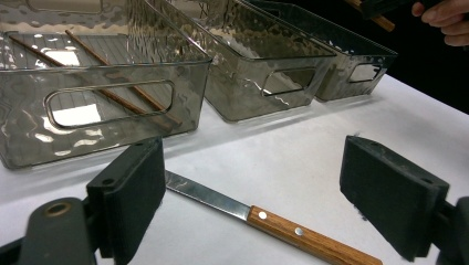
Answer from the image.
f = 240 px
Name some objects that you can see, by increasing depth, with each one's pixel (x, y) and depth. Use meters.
- clear gray plastic bin: [87, 76]; 0.149 m
- wooden handled knife: [324, 247]; 0.162 m
- clear gray plastic bin: [261, 65]; 0.231 m
- brown wooden chopstick: [114, 97]; 0.244 m
- brown wooden chopstick: [154, 103]; 0.252 m
- clear gray plastic bin: [360, 63]; 0.342 m

